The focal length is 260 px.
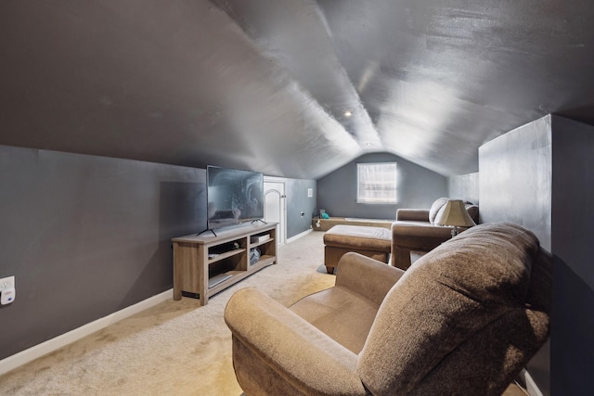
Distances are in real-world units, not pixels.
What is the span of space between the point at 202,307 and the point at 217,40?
2211 mm

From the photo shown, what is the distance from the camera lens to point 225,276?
2.94 m

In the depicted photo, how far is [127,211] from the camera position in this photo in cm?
225

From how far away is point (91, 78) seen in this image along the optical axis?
1436 millimetres

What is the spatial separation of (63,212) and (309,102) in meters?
2.41

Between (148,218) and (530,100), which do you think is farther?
(148,218)

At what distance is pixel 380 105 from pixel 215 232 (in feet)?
7.51

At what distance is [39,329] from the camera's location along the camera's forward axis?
1728mm

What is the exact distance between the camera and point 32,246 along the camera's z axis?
1691 millimetres

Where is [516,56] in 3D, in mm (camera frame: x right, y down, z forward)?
(871, -564, 1022)

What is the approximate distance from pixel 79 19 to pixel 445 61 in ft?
5.68

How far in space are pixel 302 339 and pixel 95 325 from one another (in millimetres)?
2032

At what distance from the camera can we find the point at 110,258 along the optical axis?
214 cm

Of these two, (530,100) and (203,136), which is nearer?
(530,100)

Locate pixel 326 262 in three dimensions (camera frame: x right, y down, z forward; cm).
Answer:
(38, 85, 338)

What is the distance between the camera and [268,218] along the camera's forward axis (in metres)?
4.78

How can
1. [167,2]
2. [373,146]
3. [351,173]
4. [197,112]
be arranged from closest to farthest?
[167,2] → [197,112] → [373,146] → [351,173]

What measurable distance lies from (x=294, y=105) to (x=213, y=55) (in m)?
1.29

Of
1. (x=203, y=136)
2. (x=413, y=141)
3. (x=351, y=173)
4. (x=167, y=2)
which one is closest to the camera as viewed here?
(x=167, y=2)

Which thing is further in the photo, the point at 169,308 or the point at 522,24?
the point at 169,308

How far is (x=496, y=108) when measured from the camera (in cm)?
155

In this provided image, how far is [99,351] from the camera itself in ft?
5.81

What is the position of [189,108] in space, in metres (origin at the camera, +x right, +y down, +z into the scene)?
(-0.85, -0.71, 2.04)
